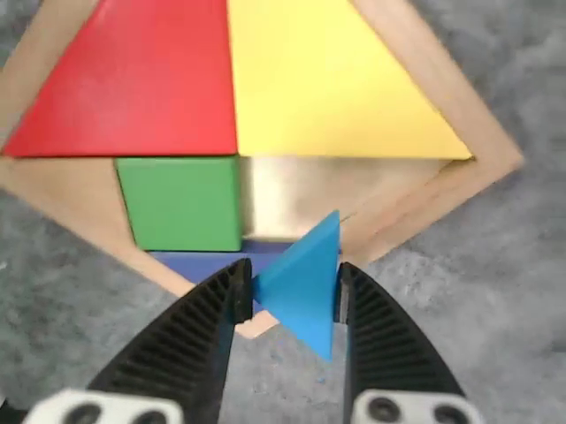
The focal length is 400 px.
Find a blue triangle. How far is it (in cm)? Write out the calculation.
Location: (295, 289)
Opposite edges: (254, 280), (335, 285)
Size in the image = sqrt((335 - 254)**2 + (285 - 280)**2) = 81 px
True size ~ 2.5 cm
Depth = focal length * true size / size in the image = 400 * 2.5 / 81 = 12.3 cm
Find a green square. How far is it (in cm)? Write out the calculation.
Location: (181, 200)
Opposite edges: (126, 204), (238, 203)
Size in the image = sqrt((238 - 126)**2 + (204 - 203)**2) = 112 px
True size ~ 3.6 cm
Depth = focal length * true size / size in the image = 400 * 3.6 / 112 = 12.9 cm
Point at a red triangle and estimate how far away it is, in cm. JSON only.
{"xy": [140, 86], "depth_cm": 10.9}
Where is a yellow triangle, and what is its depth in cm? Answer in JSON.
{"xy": [321, 88], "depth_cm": 10.9}
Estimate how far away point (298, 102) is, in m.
0.111
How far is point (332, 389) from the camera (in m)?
0.202
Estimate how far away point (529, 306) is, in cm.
16.7
